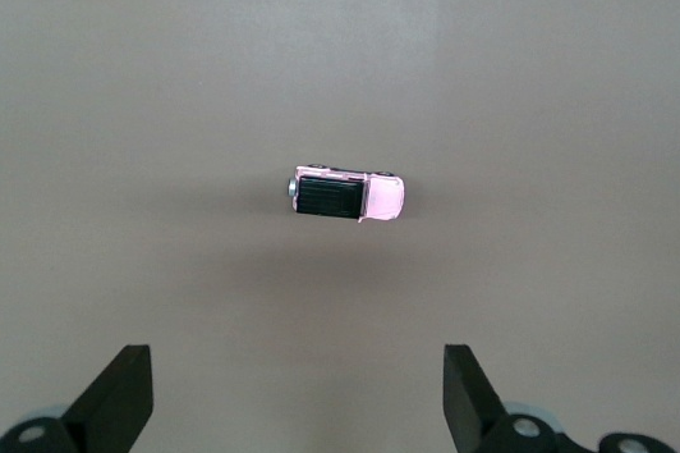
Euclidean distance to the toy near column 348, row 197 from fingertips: 38 cm.
